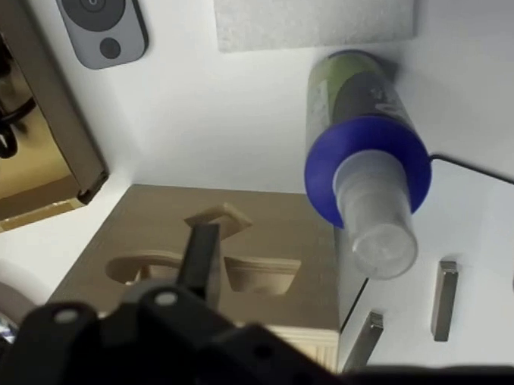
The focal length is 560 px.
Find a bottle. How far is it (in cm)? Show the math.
Pixel: (366, 165)
Edges: (308, 195), (419, 137)
Size in pixels = √((419 − 308)² + (195 − 137)²) = 125 px
Actual size ≈ 4.8 cm
Depth = focal length × actual size ÷ size in pixels = 560 × 4.8 ÷ 125 = 21.5 cm
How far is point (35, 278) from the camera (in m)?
0.431
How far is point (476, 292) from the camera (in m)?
0.402
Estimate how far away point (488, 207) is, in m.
0.372
